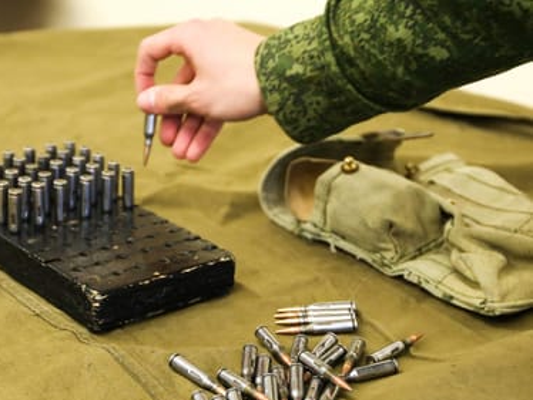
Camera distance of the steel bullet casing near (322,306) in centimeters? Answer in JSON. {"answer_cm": 111.7}
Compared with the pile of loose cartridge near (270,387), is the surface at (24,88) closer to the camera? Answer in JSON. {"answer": false}
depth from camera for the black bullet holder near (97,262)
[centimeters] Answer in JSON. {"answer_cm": 111.7}
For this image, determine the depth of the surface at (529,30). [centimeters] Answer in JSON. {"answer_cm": 101.9}
